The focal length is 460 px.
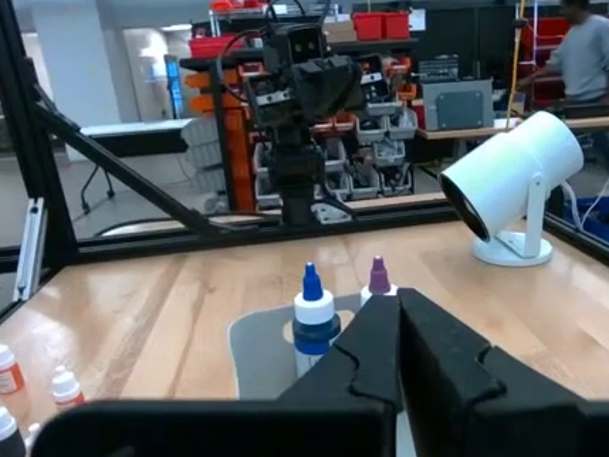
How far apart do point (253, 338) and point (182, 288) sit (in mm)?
286

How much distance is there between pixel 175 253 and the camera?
0.732 metres

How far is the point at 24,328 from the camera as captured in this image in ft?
1.802

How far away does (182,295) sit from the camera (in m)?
0.587

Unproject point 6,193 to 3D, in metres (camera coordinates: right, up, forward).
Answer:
(-2.284, 0.269, 3.799)

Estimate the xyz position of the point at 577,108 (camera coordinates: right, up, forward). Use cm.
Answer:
(154.8, 68.2, 247.1)

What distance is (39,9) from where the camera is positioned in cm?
463.7

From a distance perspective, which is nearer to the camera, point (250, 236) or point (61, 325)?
point (61, 325)

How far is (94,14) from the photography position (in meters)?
4.624

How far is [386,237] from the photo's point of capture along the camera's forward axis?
69.9cm

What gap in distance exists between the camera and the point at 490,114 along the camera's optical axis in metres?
2.200

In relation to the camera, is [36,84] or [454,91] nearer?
[36,84]

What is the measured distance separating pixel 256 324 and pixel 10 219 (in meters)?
3.471

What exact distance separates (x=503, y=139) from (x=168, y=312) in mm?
446

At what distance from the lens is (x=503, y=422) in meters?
0.049

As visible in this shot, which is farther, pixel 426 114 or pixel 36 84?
pixel 426 114

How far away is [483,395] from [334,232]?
0.680 m
